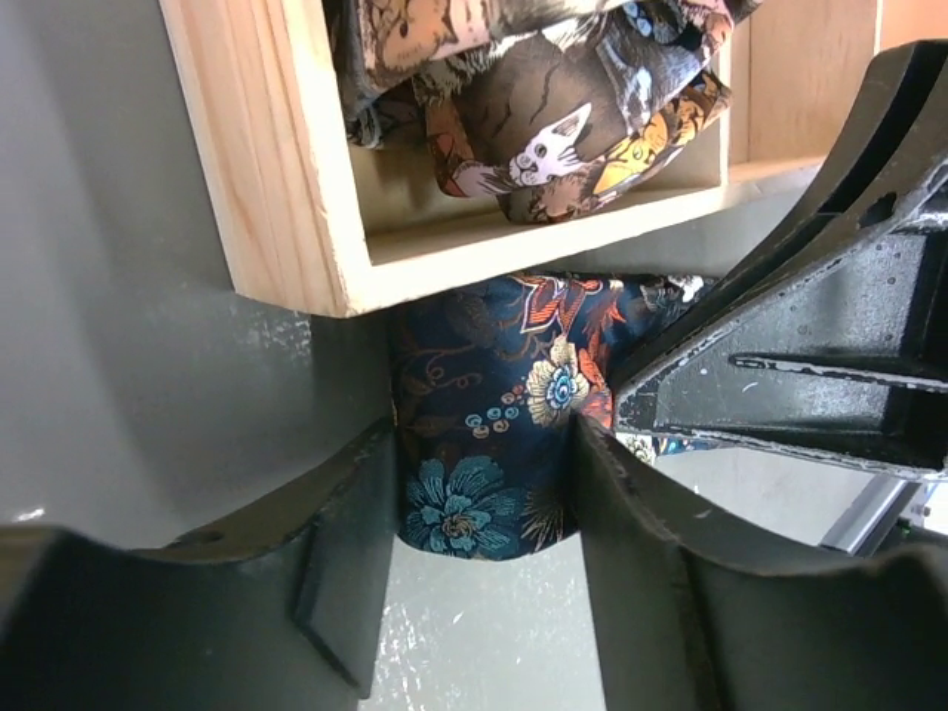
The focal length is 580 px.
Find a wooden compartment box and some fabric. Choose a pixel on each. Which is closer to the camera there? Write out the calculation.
Wooden compartment box: pixel (334, 228), depth: about 8.3 cm
Fabric: pixel (498, 359), depth: about 12.6 cm
Comparison: 8.3 < 12.6
Closer to the camera: wooden compartment box
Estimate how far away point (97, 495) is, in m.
0.113
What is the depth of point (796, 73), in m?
0.224
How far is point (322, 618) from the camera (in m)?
0.080
